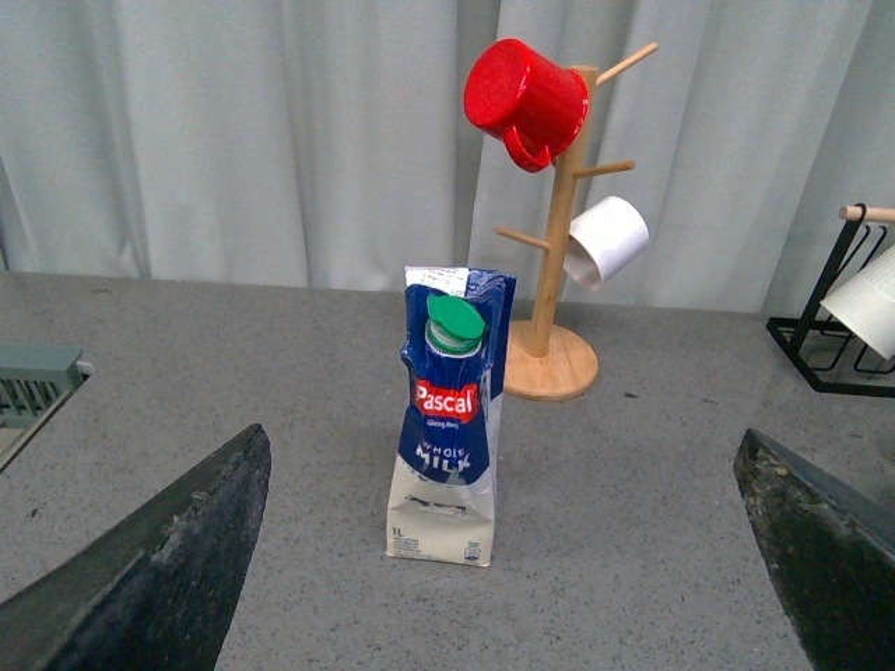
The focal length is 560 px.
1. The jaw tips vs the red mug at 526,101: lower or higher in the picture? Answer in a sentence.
In the picture, the jaw tips appear lower than the red mug at 526,101.
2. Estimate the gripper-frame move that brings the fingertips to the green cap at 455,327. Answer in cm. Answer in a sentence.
It's 0.6 centimetres left, 7.2 centimetres down and 18.0 centimetres forward in the gripper's frame.
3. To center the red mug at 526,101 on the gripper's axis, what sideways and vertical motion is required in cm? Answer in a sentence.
Slide 4.6 centimetres right and 2.0 centimetres up.
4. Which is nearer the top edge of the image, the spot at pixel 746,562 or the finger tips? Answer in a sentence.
The finger tips are nearer the top of the image than the spot at pixel 746,562.
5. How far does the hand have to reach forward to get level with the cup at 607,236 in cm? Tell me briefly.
Around 41.4 centimetres forward.
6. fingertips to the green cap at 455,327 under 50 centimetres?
Yes.
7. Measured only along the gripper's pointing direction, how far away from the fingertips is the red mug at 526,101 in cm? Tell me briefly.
Looks like 34.1 centimetres.
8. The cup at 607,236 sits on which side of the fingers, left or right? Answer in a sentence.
The answer is right.
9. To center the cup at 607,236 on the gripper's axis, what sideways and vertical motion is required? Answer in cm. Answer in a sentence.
Aligning the claw with the cup at 607,236 in the gripper's frame takes 13.8 centimetres right and 10.4 centimetres down.
